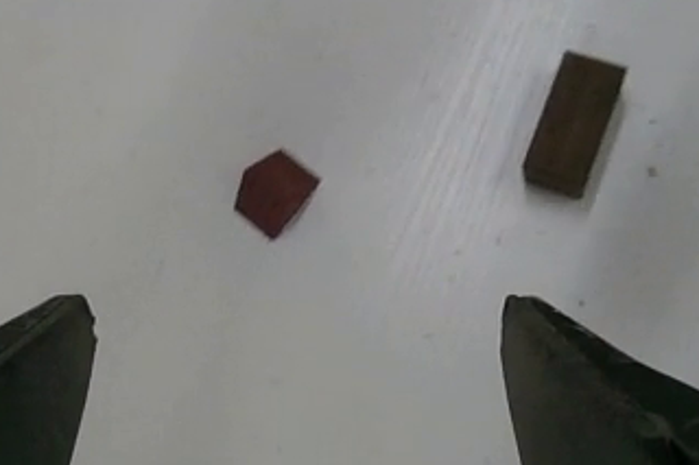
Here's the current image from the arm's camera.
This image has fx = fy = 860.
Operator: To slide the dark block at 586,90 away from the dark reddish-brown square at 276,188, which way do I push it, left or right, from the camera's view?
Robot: right
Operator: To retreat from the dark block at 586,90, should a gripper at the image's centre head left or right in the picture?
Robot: left
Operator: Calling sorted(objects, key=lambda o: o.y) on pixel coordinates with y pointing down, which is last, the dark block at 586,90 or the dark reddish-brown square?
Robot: the dark reddish-brown square
